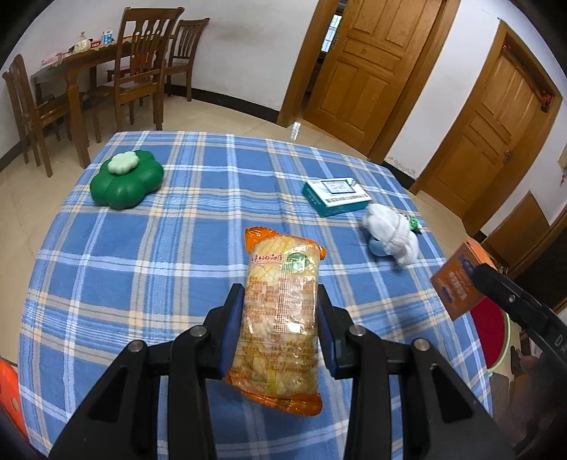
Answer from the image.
Estimate the real-world distance between the spot at 246,165 and the spot at 176,255. Give it in cm.
16.7
the depth at the spot at 285,210? Give it in cm.
25.2
What's the depth of the spot at 108,312 in this frame? Give it in cm.
12.7
please estimate depth for the spot at 301,330
Give it in cm.
9.8
Find the distance between the spot at 176,255 and the camera. Give it in cm.
18.0
